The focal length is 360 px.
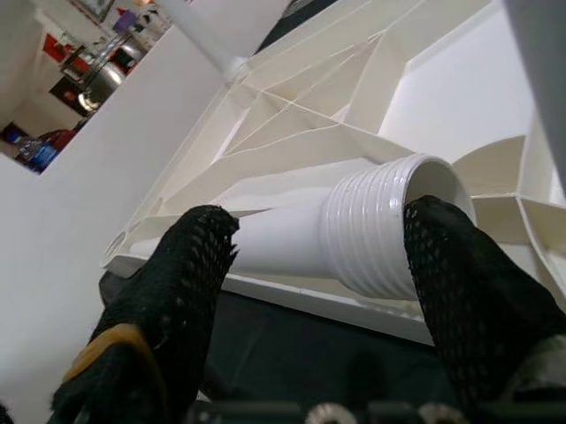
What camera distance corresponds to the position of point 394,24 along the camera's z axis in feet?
0.964

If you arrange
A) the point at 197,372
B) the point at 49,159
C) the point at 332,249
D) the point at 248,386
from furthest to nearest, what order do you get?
the point at 49,159
the point at 248,386
the point at 332,249
the point at 197,372

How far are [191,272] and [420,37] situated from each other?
0.287 m

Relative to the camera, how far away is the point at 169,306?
0.062 m

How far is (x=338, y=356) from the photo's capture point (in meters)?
0.185

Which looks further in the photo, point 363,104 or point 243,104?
point 243,104

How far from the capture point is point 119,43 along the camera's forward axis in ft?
3.220

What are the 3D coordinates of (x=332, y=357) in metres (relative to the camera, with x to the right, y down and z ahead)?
(0.025, 0.078, 0.188)

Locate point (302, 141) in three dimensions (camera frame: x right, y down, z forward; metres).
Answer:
(0.014, -0.054, 0.283)

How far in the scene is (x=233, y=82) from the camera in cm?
53.2

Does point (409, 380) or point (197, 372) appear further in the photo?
point (409, 380)

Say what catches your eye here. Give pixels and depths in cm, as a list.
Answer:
- loose white tubular leg (345,231): 10.5 cm

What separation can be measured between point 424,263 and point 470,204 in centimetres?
3.6

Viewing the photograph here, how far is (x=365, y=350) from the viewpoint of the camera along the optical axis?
6.92 inches

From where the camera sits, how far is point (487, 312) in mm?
63

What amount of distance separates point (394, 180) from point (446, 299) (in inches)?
1.43

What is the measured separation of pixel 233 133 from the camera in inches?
19.05

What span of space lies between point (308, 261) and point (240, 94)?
0.427 m
